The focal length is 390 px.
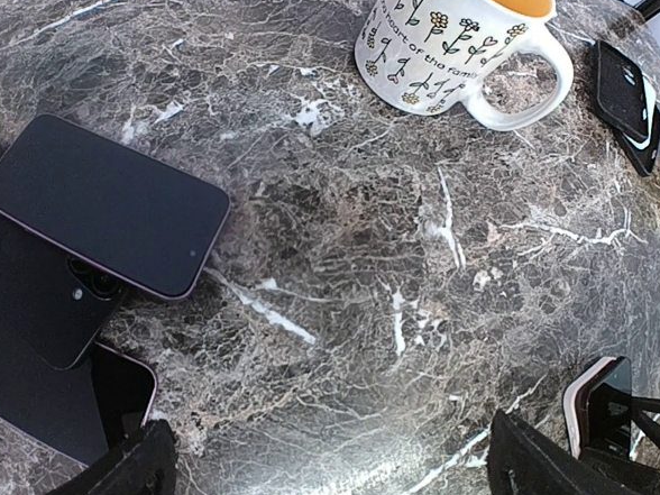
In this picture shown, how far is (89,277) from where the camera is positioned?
0.581ft

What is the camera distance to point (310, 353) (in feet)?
0.704

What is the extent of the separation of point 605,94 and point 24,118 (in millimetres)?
523

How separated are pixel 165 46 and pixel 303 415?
0.831 feet

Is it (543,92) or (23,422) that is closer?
(23,422)

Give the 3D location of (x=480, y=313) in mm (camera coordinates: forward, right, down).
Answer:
(249, 104, 46)

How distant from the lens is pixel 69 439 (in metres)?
0.160

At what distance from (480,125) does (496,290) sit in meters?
0.128

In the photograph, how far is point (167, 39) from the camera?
0.732 feet

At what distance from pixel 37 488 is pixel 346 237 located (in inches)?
9.99

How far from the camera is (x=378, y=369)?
0.223 metres

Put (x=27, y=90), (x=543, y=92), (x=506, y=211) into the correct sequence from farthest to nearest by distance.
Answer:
1. (x=543, y=92)
2. (x=506, y=211)
3. (x=27, y=90)

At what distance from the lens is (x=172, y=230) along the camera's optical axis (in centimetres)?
19.2

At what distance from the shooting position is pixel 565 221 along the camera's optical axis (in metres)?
0.287

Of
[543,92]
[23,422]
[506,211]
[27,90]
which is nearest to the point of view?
[23,422]

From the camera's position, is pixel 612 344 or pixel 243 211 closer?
pixel 243 211

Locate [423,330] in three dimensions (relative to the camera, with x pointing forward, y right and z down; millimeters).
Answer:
(235, 59, 52)

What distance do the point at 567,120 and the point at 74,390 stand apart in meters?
0.446

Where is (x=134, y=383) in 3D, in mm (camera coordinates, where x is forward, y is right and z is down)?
(180, -105, 73)

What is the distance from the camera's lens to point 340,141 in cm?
24.2

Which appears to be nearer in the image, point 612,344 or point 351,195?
point 351,195

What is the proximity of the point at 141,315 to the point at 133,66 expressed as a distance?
6.36 inches

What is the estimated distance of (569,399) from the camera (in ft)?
0.826
